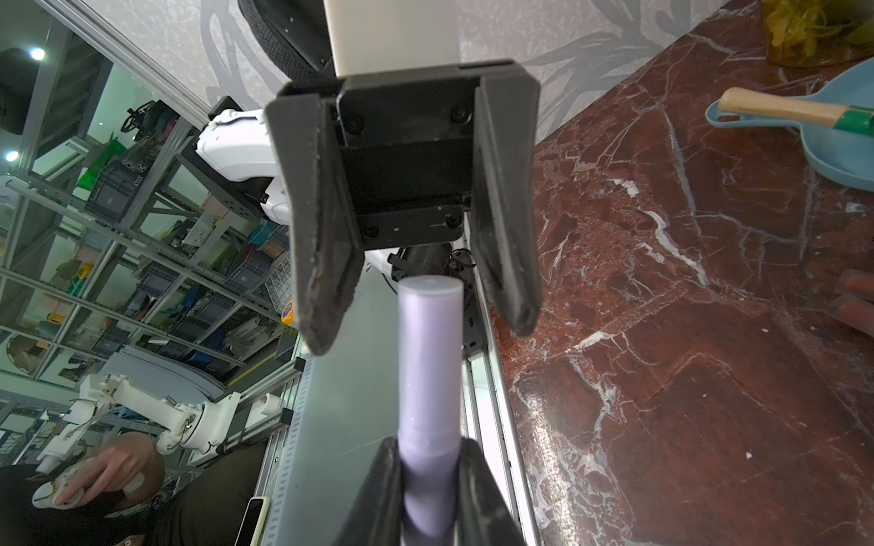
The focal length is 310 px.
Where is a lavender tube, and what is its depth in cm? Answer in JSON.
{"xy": [429, 294], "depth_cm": 7.1}
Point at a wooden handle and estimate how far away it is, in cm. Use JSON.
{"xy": [742, 101], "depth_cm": 31.1}
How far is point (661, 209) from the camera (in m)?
0.37
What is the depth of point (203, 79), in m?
0.56
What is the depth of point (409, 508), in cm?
7.7
